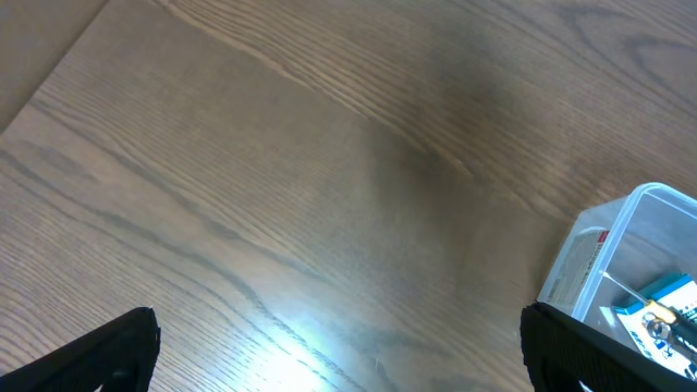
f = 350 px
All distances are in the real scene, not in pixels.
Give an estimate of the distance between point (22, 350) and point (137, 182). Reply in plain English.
Approximately 21.2 cm.
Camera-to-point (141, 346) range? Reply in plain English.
It's roughly 8.6 cm from the lens.
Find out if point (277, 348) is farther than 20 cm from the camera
yes
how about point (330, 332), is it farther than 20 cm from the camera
yes
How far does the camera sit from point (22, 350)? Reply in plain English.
Point (22, 350) sits about 37.7 cm away.
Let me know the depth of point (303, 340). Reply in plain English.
Depth: 37.6 cm.
